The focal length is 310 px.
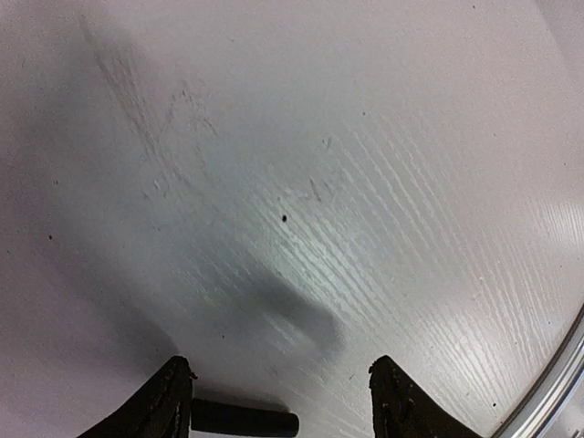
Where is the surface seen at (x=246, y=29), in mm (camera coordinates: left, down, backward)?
(12, -58, -87)

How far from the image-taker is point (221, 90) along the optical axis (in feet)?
0.288

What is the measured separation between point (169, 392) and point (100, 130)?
7.8 cm

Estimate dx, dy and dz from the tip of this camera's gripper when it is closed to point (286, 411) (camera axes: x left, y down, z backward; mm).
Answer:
(-1, 28, -14)

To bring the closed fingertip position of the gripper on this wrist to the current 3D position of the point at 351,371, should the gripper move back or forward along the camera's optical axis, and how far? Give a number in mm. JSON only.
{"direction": "forward", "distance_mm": 19}

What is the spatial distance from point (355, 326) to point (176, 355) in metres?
0.066

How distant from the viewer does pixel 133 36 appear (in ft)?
0.256

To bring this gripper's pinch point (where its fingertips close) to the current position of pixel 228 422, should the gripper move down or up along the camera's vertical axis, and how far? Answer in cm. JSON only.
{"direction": "down", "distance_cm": 2.5}

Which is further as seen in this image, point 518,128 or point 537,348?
point 537,348

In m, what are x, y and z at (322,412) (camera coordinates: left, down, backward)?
(-0.016, 0.085, -0.113)

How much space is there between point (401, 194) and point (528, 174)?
0.091 m

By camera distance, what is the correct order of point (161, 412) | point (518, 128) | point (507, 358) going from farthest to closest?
point (507, 358), point (518, 128), point (161, 412)

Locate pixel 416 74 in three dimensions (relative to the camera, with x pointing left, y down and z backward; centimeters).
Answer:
(-5.1, -5.3, -10.4)

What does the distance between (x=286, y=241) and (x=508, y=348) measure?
163 mm

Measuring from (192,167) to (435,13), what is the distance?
0.118m

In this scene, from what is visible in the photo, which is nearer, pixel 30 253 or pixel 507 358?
pixel 30 253

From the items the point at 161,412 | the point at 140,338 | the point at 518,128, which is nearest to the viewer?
the point at 161,412

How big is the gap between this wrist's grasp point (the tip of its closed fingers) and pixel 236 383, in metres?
0.022

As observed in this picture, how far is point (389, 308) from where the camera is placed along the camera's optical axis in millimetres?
113

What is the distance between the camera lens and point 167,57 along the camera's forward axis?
0.082 m

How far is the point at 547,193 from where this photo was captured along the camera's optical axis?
0.137 meters

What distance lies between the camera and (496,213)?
124mm

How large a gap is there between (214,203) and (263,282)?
1.16 inches

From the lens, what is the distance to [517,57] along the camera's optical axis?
0.120 meters

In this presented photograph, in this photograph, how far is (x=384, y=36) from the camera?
0.099 m

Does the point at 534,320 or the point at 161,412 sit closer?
the point at 161,412

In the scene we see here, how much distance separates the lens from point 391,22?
0.099 m
